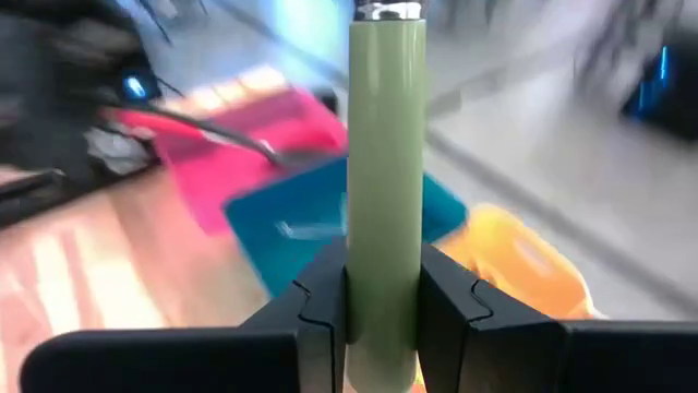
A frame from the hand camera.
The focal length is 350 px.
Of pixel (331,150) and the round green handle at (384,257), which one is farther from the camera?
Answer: pixel (331,150)
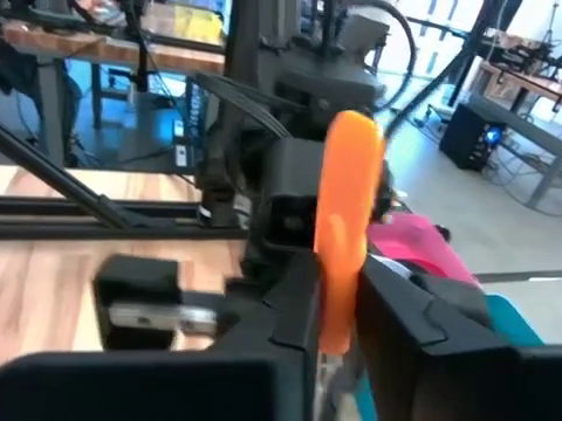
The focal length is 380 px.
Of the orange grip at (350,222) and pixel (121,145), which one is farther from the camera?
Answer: pixel (121,145)
